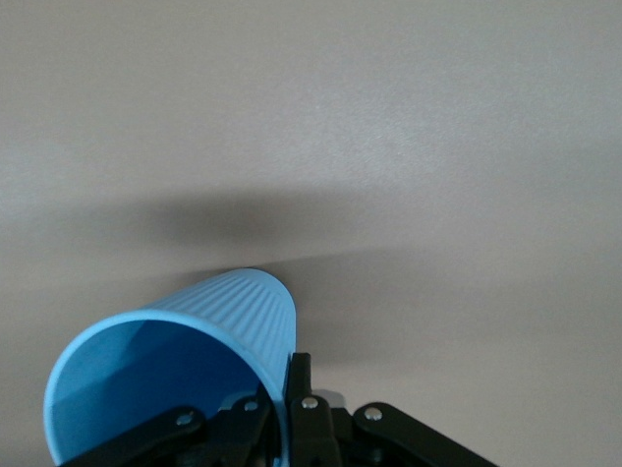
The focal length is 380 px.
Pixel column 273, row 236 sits 22.3 centimeters from the camera.
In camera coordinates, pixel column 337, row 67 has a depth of 20.8 centimeters.
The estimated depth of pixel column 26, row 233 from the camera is 22.1 centimeters.
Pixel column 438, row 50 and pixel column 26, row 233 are 25.7 centimeters apart.
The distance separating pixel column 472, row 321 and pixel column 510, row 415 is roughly 7.2 centimeters.
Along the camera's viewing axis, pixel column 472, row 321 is 23.3 centimeters out.
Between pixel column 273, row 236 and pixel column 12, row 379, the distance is 18.7 centimeters.
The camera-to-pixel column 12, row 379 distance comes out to 23.5 centimeters.
